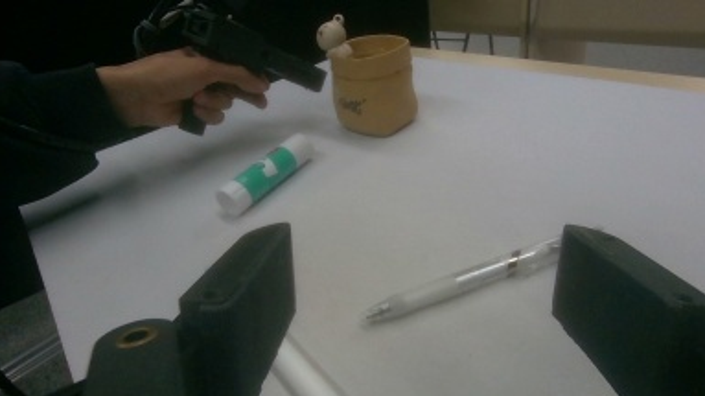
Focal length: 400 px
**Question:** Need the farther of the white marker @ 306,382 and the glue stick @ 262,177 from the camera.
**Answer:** glue stick

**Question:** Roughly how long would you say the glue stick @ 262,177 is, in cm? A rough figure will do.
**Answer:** 10

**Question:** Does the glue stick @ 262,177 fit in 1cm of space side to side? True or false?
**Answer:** False.

